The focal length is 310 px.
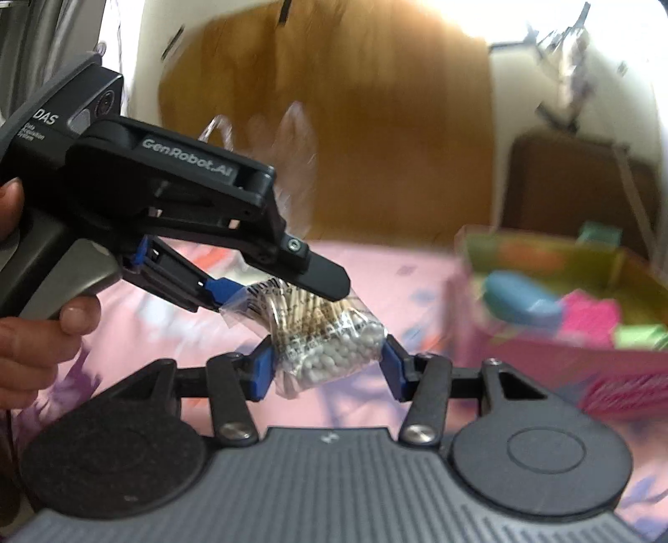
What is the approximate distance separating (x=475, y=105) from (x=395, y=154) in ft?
0.56

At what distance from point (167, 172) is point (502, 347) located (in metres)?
0.19

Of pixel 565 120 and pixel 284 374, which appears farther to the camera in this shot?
pixel 565 120

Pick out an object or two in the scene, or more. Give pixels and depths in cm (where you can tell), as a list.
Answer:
- clear plastic bag [330, 334]
- open pink tin box [543, 359]: 14.9 cm

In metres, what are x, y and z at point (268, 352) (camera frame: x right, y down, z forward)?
(-0.023, 0.032, 0.116)

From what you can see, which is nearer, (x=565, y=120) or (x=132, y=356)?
(x=132, y=356)

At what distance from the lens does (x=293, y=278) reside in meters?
0.14

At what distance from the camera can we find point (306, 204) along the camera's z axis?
60.2 cm

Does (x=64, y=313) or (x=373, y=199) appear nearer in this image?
(x=64, y=313)

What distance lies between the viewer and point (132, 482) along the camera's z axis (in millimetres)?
36

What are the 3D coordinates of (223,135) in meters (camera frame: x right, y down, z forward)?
(-0.233, -0.293, 0.614)

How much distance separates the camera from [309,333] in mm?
127

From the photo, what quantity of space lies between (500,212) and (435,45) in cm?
32.3

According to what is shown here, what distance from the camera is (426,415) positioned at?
6.2 cm

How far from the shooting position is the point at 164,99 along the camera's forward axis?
62.8 centimetres

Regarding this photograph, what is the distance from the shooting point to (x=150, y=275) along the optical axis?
16.1 centimetres

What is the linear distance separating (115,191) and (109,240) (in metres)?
0.03

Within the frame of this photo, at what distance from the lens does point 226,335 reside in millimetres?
284
